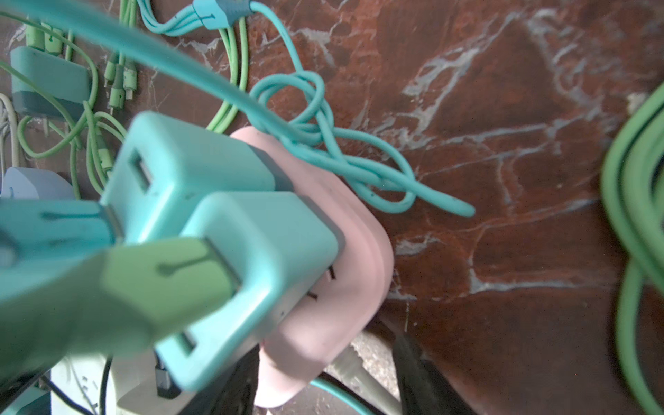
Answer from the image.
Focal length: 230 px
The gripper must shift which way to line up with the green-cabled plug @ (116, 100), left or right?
left
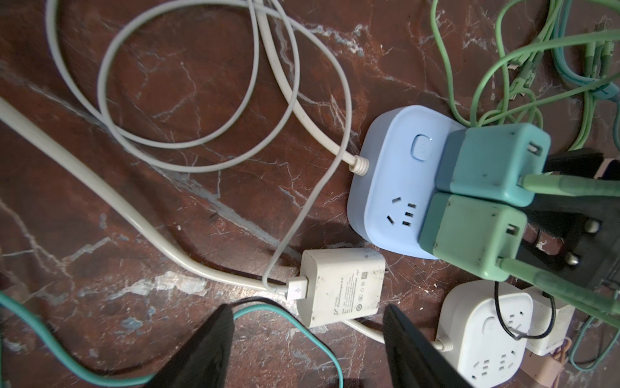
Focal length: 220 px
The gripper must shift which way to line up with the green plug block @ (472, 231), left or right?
right
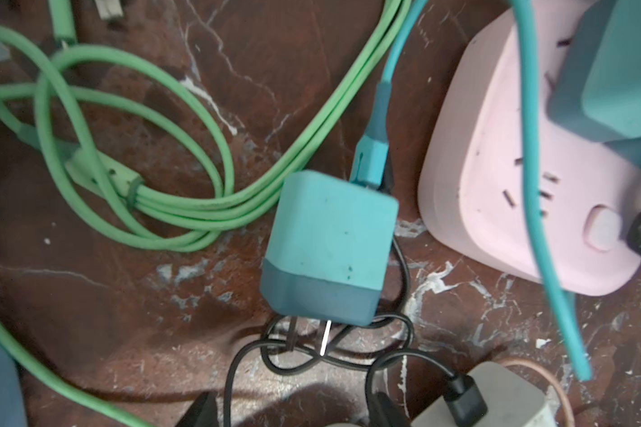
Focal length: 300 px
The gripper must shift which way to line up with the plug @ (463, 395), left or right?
right
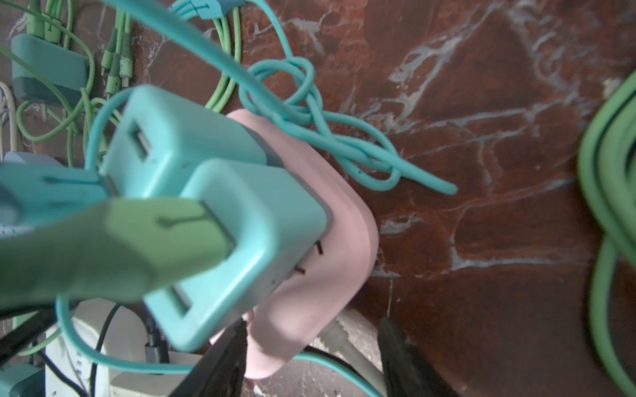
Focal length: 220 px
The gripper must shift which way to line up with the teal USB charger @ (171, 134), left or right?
left
